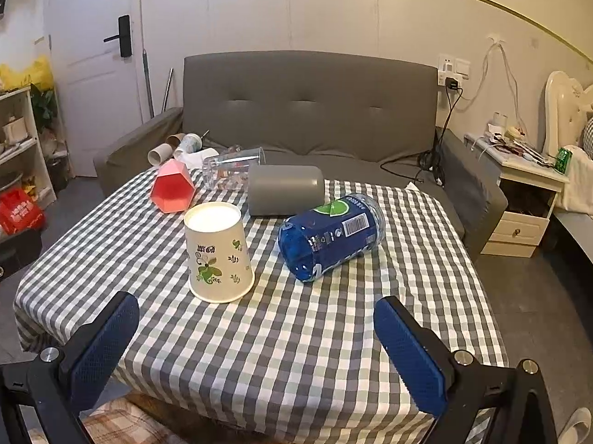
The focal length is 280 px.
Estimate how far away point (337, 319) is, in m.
0.245
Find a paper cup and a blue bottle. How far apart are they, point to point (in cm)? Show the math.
Paper cup: pixel (219, 257), depth: about 24.6 cm
Blue bottle: pixel (329, 236), depth: about 26.3 cm
Difference in the image plane: about 10.3 cm
Depth difference = 26.3 - 24.6 = 1.7 cm
Distance = sqrt(difference in the image plane^2 + depth difference^2) = sqrt(10.3^2 + 1.7^2) = 10.4 cm
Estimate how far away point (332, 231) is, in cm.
26.7
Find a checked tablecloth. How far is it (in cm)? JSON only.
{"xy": [281, 341], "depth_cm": 22.8}
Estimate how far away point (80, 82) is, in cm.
144.1
